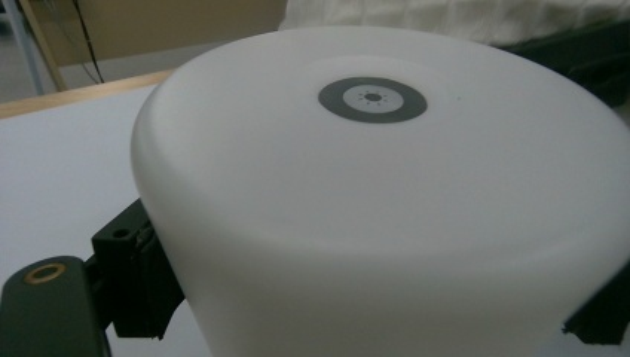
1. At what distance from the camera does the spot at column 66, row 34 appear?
1255 millimeters, roughly.
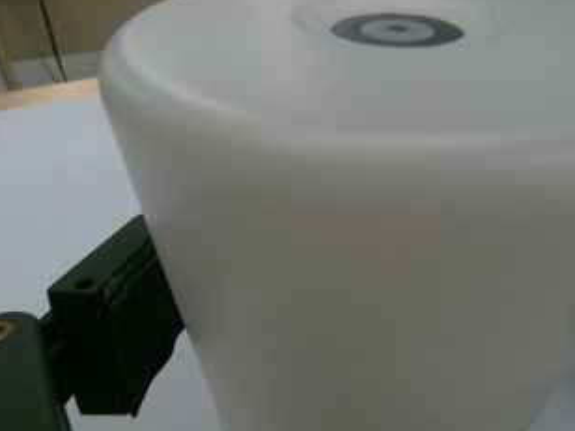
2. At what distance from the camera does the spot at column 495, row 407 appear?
60 millimeters, roughly.
